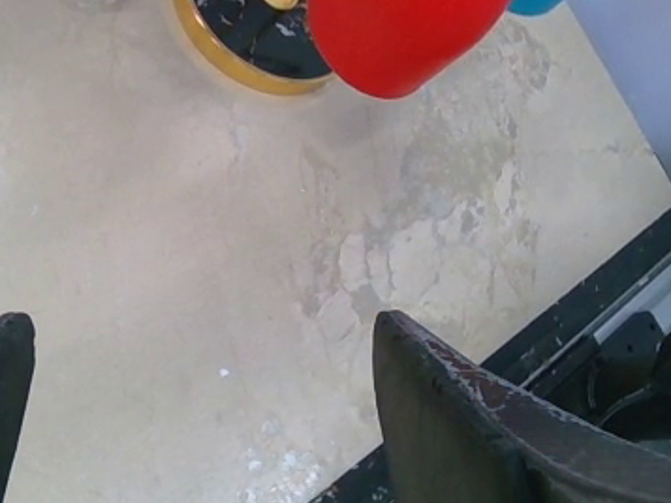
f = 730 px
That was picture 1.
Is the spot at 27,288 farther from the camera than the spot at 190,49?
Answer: No
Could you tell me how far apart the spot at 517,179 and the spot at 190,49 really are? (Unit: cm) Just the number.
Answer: 30.9
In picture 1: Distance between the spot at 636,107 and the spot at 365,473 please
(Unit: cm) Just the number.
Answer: 52.5
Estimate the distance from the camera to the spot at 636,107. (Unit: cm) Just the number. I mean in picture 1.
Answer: 80.9
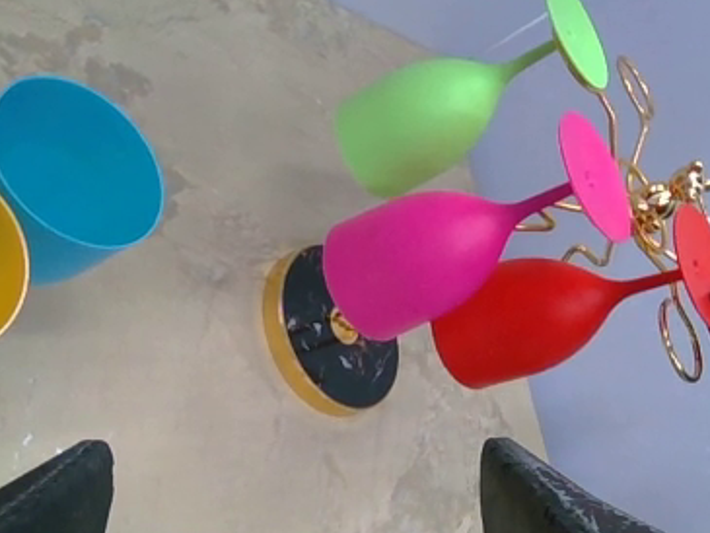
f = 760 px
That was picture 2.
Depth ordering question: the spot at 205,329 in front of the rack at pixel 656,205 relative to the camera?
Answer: No
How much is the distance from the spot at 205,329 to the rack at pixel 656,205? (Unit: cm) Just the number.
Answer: 32.9
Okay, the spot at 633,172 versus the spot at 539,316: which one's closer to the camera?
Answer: spot at 539,316
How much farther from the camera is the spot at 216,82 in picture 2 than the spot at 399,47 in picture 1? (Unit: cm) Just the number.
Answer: 33.0
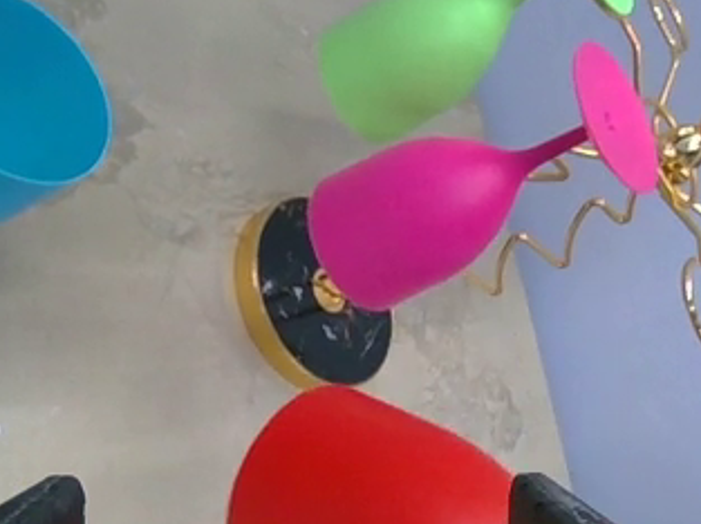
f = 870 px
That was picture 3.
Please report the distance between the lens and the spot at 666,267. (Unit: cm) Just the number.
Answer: 89.7
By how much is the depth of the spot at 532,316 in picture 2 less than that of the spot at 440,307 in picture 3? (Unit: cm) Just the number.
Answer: 39.6
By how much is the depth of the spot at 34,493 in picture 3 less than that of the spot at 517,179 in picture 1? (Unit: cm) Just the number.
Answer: 52.6
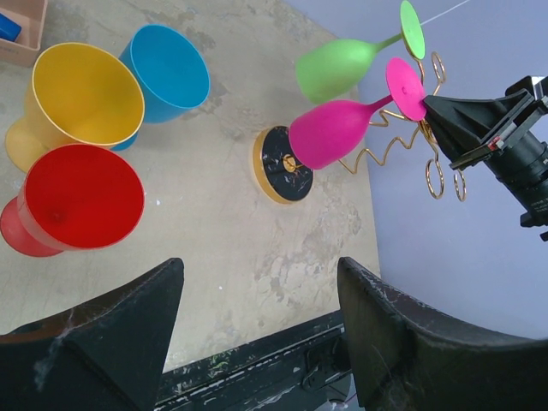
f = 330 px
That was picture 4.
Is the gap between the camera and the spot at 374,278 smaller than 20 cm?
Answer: Yes
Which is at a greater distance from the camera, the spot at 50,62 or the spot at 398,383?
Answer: spot at 50,62
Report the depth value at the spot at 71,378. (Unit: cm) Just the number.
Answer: 6.7
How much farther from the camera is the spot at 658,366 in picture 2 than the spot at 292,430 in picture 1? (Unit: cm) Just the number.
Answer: 39.6
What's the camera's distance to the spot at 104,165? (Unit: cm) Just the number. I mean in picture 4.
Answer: 28.2
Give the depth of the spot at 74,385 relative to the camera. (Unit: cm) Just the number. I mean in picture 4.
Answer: 6.8
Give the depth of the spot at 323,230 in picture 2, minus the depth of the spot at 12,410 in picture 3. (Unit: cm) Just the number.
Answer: 26.0
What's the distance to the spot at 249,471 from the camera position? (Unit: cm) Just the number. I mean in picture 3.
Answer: 27.9
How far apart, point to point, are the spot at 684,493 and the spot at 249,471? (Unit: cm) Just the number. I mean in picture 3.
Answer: 71.1
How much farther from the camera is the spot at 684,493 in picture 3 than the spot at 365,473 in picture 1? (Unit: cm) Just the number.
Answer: 36.2
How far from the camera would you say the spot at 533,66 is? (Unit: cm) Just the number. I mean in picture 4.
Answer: 70.9
